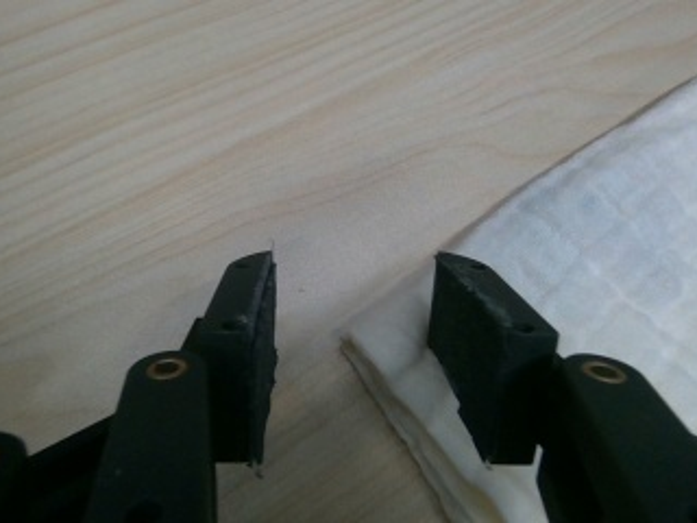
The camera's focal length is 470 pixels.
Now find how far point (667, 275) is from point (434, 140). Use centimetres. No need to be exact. 7
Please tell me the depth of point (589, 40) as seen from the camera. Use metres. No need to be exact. 0.17
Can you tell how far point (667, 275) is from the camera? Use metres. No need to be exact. 0.13
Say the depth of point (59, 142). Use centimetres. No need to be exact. 14
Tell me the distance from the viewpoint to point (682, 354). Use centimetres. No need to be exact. 12
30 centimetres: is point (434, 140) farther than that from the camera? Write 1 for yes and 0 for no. 0
